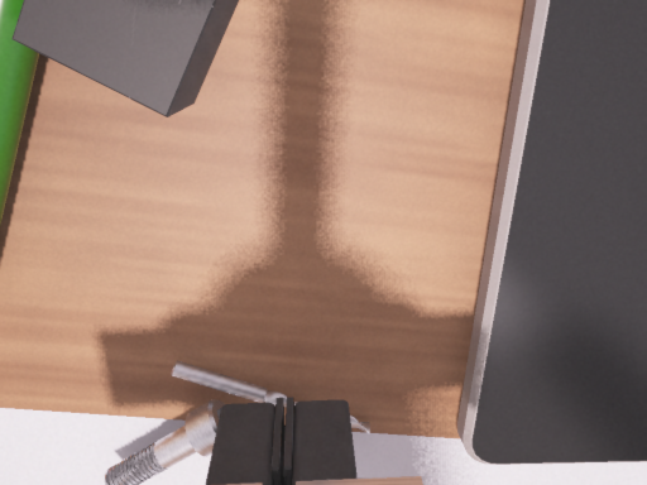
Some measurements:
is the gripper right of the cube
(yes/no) yes
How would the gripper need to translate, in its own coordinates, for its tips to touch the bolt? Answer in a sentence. Seen from the gripper's frame, the fingertips reach the bolt by moving 1.2 inches to the left, 0.5 inches down and 0.3 inches forward.
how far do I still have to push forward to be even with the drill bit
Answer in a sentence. The approach depth from the fingertips to the drill bit is about 0.6 inches.
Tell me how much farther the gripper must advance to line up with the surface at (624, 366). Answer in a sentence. Along the tool axis, the surface at (624, 366) sits beyond the tool tip by 0.5 inches.
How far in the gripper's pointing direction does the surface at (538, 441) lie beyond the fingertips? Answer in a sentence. Along where the gripper points, the separation between its tips and the surface at (538, 441) is 0.4 inches.
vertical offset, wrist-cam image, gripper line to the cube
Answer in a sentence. In the wrist camera image, the vertical offset of the cube from the gripper's pointing line is 3.3 inches up.
